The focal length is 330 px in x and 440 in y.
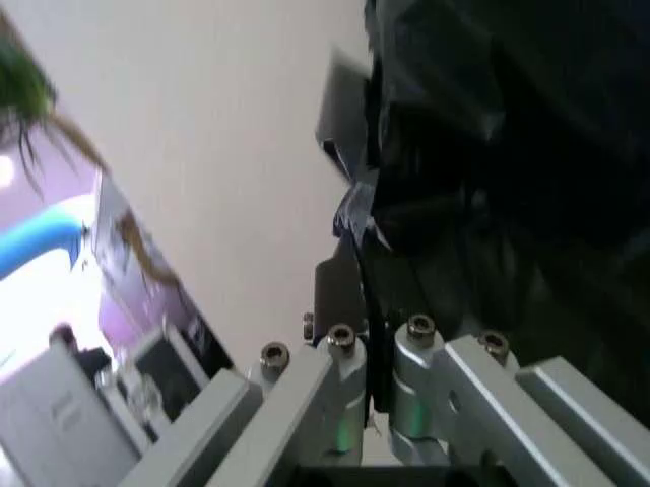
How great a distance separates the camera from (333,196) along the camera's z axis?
0.402m
